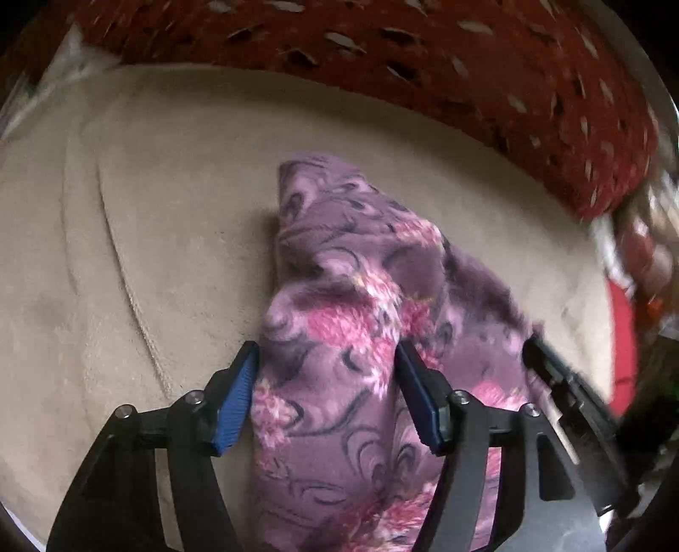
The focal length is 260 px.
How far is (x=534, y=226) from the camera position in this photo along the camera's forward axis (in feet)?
0.72

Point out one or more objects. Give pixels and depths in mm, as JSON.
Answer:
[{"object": "purple floral garment", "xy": [339, 339], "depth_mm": 90}]

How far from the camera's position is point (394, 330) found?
0.10m

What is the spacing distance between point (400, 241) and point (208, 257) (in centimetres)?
9.6

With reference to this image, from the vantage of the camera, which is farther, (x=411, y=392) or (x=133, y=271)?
(x=133, y=271)

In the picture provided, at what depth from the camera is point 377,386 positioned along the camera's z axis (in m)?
0.09

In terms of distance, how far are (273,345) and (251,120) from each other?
166 mm

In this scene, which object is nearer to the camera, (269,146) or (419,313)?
(419,313)

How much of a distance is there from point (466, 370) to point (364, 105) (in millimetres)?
231

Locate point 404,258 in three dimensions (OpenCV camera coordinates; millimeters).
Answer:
(30, -10, 104)

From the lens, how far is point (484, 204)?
20.1 cm

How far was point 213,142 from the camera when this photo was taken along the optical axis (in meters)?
0.15

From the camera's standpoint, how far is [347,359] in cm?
8.8

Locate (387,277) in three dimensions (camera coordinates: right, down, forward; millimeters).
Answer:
(22, -2, 102)

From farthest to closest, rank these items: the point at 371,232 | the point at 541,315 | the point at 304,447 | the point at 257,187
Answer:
1. the point at 541,315
2. the point at 257,187
3. the point at 371,232
4. the point at 304,447

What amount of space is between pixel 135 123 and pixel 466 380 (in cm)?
28.2

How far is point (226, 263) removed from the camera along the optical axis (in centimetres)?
12.8

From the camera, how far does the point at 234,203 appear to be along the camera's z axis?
0.456ft
